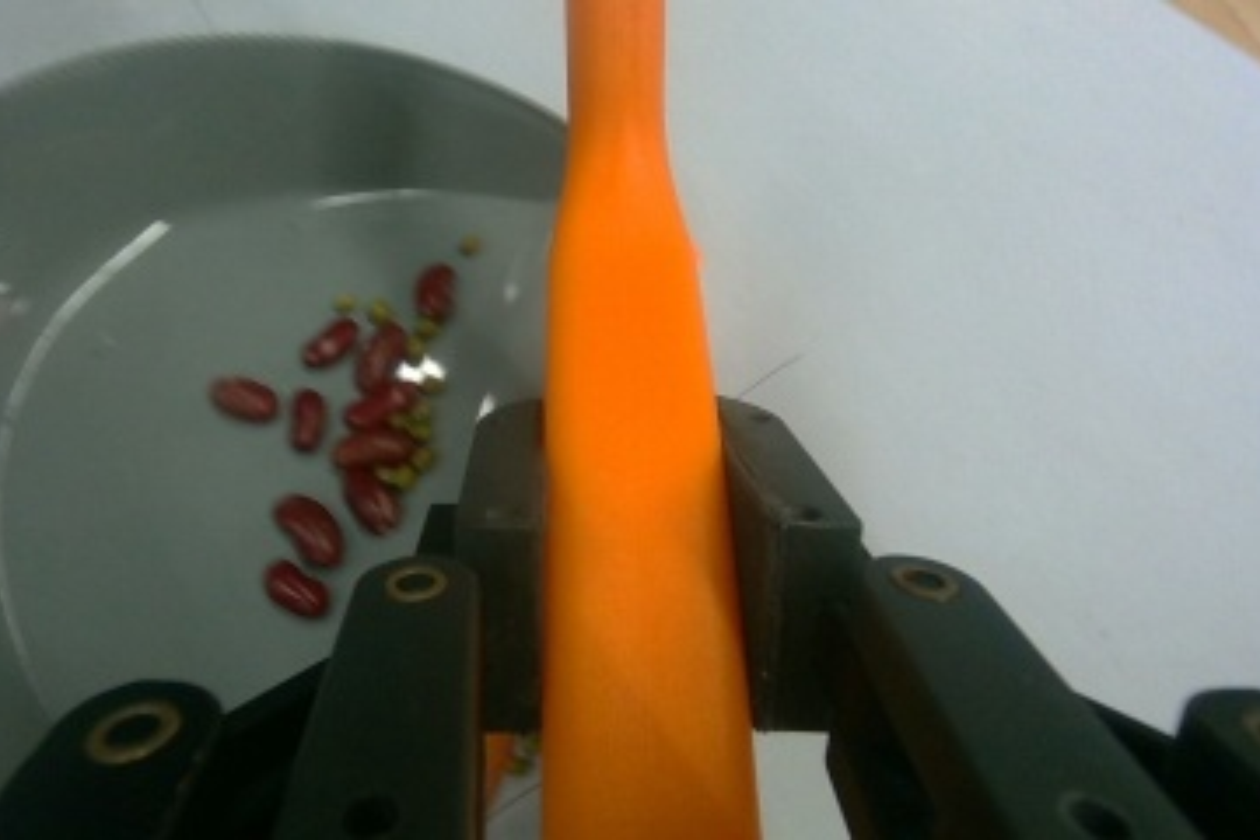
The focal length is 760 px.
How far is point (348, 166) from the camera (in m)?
0.197
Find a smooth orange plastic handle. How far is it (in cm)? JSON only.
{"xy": [645, 726], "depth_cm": 7.4}
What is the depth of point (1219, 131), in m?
0.241
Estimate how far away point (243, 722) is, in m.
0.064
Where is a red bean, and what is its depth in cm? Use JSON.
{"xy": [295, 589], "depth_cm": 15.0}
